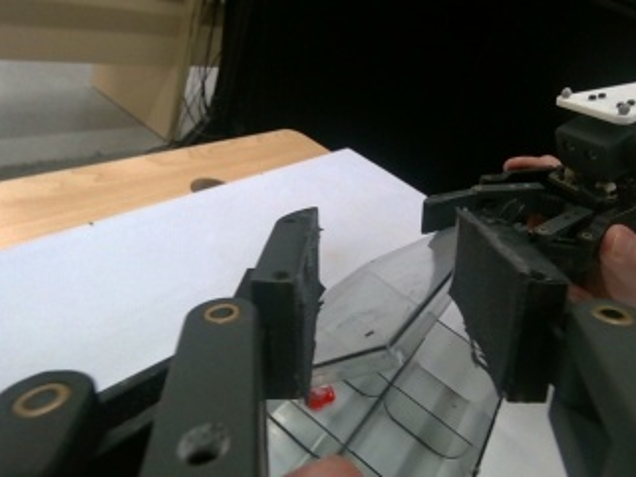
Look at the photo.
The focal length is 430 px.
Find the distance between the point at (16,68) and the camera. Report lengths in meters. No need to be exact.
That's 2.00 meters.
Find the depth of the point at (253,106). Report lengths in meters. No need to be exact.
It's about 1.49 meters away.
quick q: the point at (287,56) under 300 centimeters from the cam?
Yes.
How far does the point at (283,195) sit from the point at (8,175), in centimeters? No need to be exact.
Roughly 136 centimeters in a straight line.
